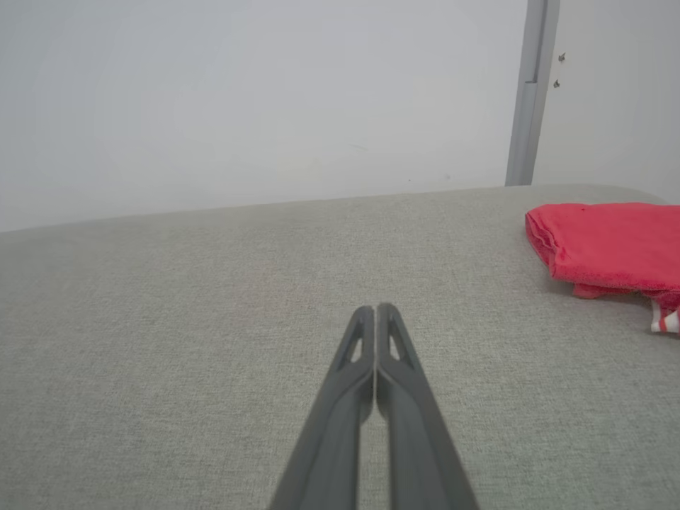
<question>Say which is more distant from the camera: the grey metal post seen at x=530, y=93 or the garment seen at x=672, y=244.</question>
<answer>grey metal post</answer>
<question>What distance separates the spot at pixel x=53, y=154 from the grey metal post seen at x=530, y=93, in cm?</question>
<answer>82.4</answer>
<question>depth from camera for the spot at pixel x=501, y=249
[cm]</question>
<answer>29.8</answer>
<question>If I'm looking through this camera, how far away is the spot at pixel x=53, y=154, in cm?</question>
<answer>63.8</answer>
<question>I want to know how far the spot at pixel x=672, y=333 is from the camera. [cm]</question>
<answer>20.2</answer>
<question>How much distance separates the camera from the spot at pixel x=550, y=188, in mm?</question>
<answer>418</answer>
